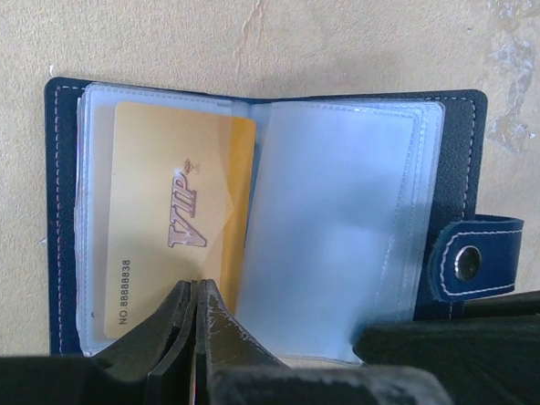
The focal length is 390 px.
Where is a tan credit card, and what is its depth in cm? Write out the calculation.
Pixel: (181, 148)
Edges: (109, 219), (245, 227)
Apparent size = sqrt((245 - 109)^2 + (227 - 219)^2) = 136 px
Actual size: about 5.1 cm
Depth = focal length * actual size / apparent size = 390 * 5.1 / 136 = 14.6 cm
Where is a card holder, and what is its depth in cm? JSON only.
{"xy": [458, 107], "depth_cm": 12.2}
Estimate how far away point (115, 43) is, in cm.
14.1
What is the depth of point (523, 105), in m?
0.21
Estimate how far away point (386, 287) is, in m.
0.13
